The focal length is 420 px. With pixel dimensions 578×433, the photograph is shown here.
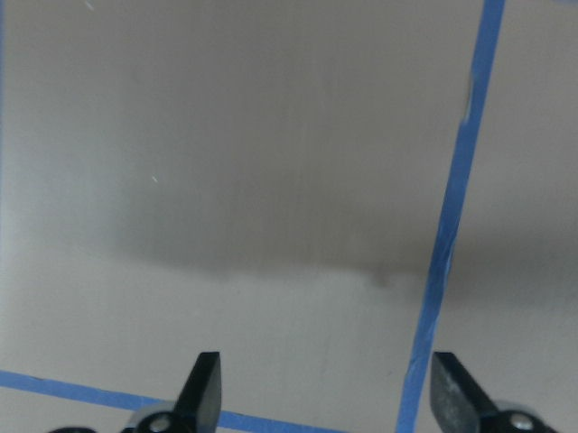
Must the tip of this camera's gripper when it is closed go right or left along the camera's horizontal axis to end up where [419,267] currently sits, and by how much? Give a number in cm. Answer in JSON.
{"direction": "right", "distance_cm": 5.6}

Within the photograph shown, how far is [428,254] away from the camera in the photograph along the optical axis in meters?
0.22

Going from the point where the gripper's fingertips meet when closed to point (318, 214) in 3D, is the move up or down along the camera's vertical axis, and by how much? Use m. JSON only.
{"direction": "up", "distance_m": 0.060}

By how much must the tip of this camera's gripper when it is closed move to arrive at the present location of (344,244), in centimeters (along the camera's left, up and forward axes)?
(-1.6, 4.3, 6.5)

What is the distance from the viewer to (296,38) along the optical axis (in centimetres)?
21.0

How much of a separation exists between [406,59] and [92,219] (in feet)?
0.61

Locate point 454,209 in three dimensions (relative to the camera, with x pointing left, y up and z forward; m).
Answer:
(-0.085, 0.004, 0.219)

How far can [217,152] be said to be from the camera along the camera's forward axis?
22.1 cm

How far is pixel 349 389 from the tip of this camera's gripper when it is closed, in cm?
9.0

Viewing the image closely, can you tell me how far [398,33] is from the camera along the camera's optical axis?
0.679 ft

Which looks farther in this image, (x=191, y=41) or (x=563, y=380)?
(x=563, y=380)

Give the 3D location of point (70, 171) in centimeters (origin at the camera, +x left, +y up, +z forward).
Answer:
(11.9, 2.5, 22.6)

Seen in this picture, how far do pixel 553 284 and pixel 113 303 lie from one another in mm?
242

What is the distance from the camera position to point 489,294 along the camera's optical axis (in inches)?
8.92

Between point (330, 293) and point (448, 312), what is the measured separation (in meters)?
0.07

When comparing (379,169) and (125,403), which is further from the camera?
(125,403)

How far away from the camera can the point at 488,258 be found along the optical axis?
223mm

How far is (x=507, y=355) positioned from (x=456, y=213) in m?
0.09

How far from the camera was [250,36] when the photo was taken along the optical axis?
8.32 inches

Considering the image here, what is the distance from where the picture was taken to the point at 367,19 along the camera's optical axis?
207 mm

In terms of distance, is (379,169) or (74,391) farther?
(74,391)

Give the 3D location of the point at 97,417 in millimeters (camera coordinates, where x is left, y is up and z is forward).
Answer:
(114, -118, 247)

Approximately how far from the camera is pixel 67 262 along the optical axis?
233 mm

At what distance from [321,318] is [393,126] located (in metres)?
0.11
